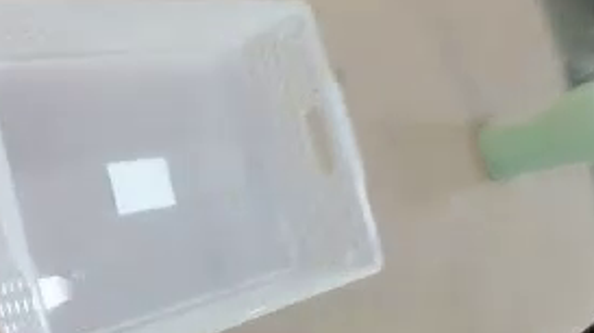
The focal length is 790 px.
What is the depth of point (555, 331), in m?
0.890
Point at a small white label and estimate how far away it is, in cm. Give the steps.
Location: (142, 181)
Opposite edges: (136, 158), (145, 210)
Span in pixels = √((145 - 136)² + (210 - 158)²) = 53 px
True span ≈ 3.6 cm
Depth = focal length · true span / span in pixels = 790 · 3.6 / 53 = 53.7 cm
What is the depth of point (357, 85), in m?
0.709
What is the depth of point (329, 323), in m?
0.631
